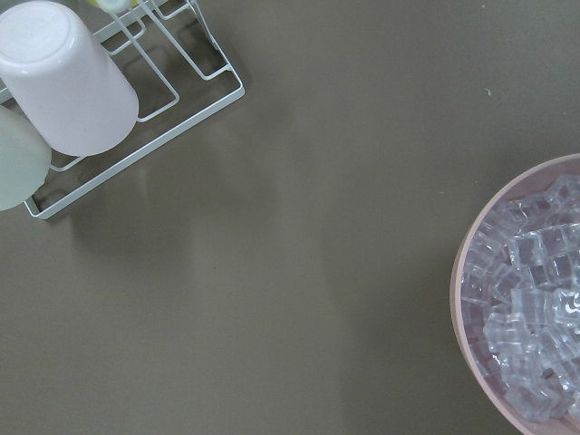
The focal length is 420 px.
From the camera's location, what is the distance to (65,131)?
28.7cm

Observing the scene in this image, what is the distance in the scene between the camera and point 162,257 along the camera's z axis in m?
0.383

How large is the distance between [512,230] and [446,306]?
88 millimetres

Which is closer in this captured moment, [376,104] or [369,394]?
[369,394]

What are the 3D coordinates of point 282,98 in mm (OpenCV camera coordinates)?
(-8, -115, 398)

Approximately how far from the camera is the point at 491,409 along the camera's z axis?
1.134ft

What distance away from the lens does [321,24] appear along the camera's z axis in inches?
16.00

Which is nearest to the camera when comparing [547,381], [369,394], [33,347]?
[547,381]

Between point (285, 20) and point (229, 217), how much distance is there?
20.0 centimetres

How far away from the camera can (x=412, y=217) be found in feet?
1.225

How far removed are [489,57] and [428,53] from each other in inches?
2.22

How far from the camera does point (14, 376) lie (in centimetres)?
37.5

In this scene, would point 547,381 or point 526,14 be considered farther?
point 526,14

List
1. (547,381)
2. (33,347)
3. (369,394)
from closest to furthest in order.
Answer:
(547,381) < (369,394) < (33,347)

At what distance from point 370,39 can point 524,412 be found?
13.15 inches

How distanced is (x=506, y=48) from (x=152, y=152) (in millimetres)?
345

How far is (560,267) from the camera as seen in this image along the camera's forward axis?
31.0 centimetres

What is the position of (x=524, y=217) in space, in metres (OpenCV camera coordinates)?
(0.174, -0.001, 0.313)

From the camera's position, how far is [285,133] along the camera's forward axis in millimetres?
393

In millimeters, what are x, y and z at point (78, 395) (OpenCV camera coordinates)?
(-186, 154, 369)

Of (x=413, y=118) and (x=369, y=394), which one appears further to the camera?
(x=413, y=118)

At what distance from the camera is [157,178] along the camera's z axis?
0.394m

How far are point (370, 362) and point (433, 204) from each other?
0.149m
